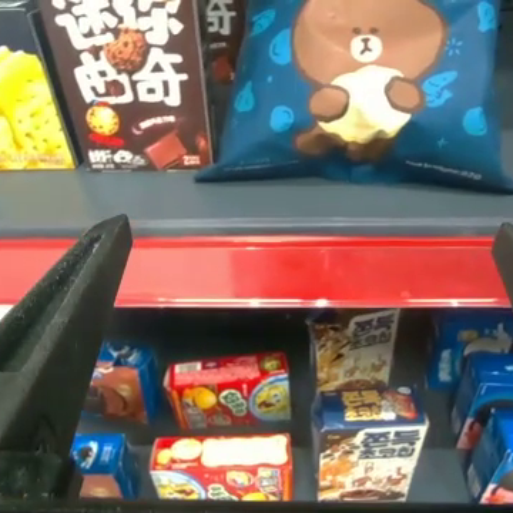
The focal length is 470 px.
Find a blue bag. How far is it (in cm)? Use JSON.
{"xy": [362, 97], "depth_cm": 26.4}
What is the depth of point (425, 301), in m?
0.277
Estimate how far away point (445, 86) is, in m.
0.263
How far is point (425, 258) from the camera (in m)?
0.271
